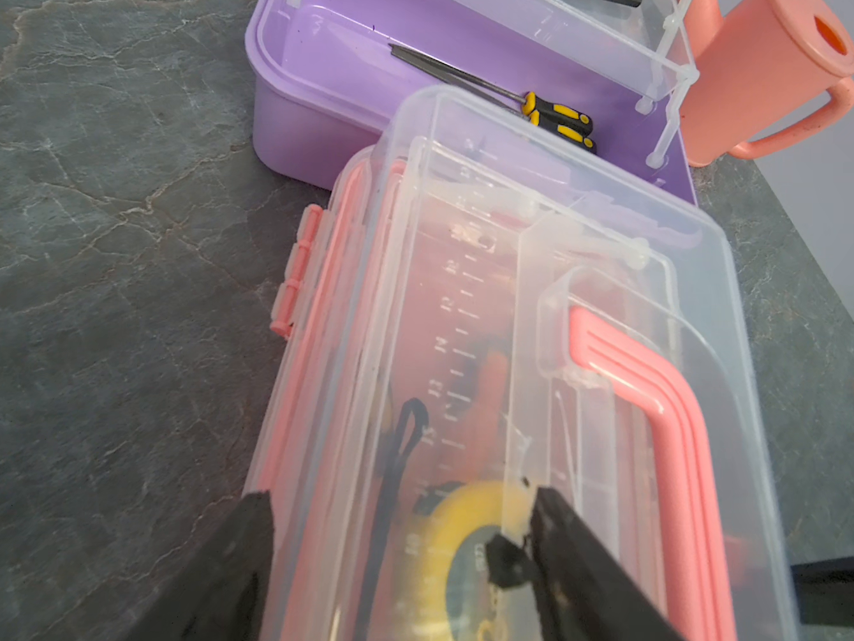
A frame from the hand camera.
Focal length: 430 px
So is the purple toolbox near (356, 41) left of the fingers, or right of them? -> left
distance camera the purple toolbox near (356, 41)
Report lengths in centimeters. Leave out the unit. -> 30.8
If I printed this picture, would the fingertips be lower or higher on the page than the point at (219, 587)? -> higher
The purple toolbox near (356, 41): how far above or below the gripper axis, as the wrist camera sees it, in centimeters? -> 8.8 up
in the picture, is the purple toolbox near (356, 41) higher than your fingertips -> yes
